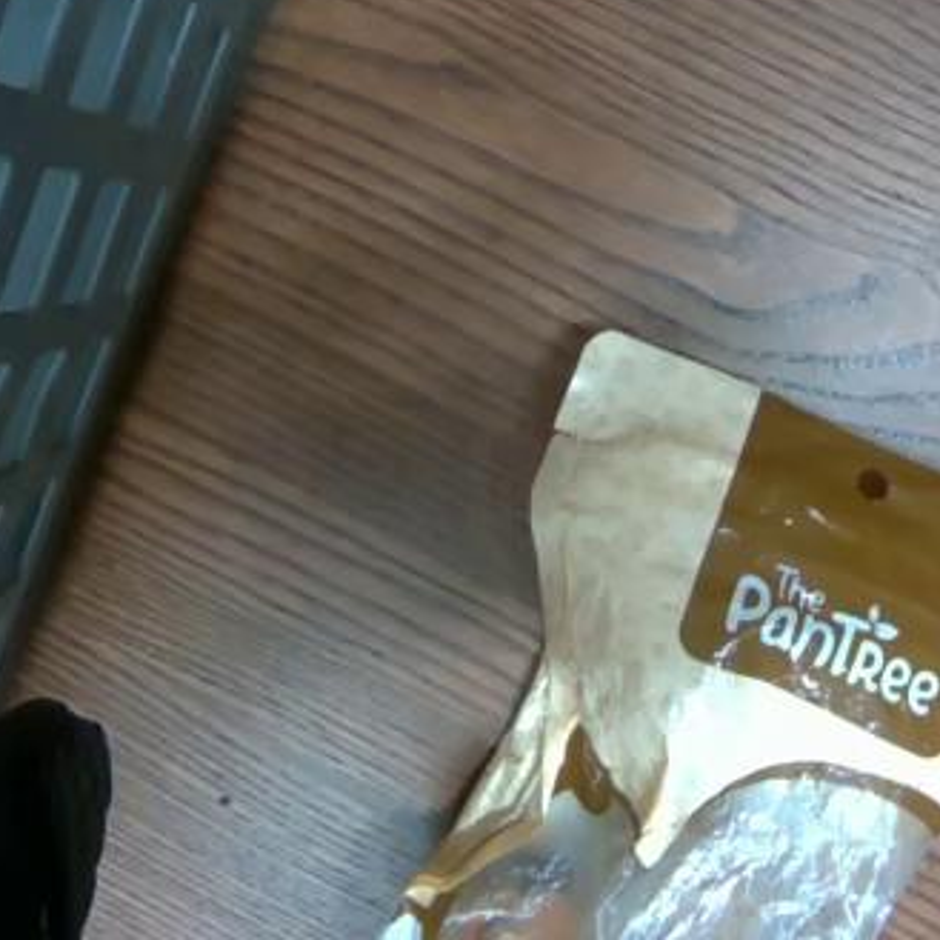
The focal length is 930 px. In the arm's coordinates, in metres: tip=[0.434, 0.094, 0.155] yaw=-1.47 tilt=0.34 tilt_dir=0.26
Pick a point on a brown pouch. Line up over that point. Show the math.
Brown pouch: at (812, 612)
Going straight down, the gripper lands at: (560, 508)
Error right in the picture: about 0.057 m
Error up in the picture: about -0.020 m
Picture right, in the arm's axes = (cos(yaw), sin(yaw)) = (cos(-1.47), sin(-1.47)) = (0.101, -0.995)
Picture up, in the arm's axes = (-sin(yaw), cos(yaw)) = (0.995, 0.101)
Move = error right * picture right + error up * picture up = 0.057 * (0.101, -0.995) + (-0.020) * (0.995, 0.101) = (-0.014, -0.059) m
Target = tip + move = (0.434, 0.094) + (-0.014, -0.059) = (0.420, 0.035) m
Length of the move = sqrt((-0.014)^2 + (-0.059)^2) = 0.061 m
Lined up before moving (within 0.02 m)? 0.061 >= 0.02, so no
